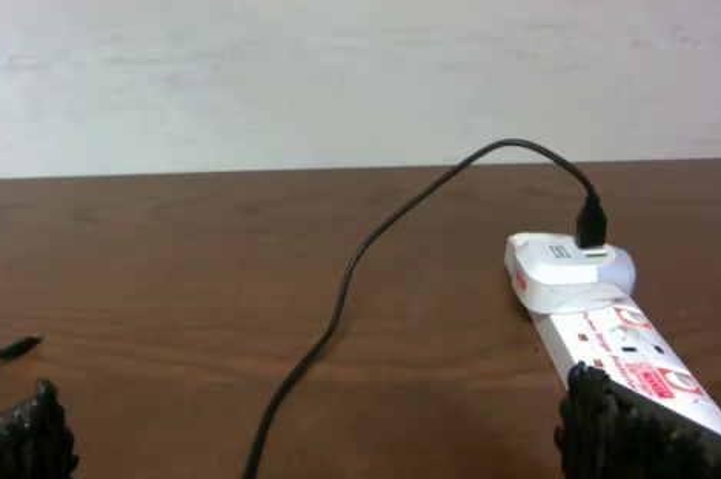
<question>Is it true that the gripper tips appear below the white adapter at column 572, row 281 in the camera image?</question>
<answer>Yep.</answer>
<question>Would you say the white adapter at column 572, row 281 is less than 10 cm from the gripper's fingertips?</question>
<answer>Nope.</answer>
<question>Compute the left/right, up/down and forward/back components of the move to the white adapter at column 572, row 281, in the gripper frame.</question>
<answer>Right: 16.7 cm, then down: 7.6 cm, then forward: 20.3 cm.</answer>
